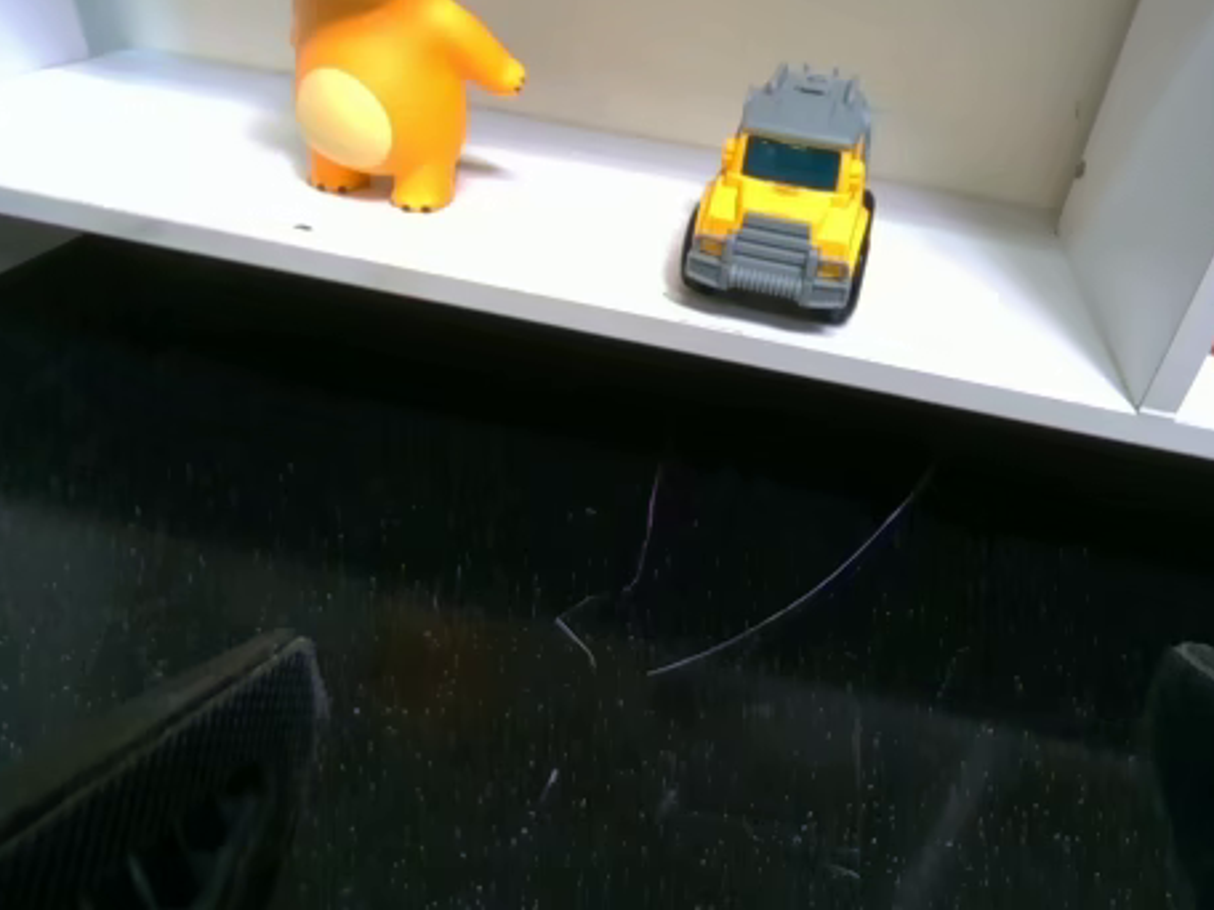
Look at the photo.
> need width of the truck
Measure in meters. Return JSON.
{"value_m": 0.053}
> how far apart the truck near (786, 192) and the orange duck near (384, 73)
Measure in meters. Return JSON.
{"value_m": 0.152}
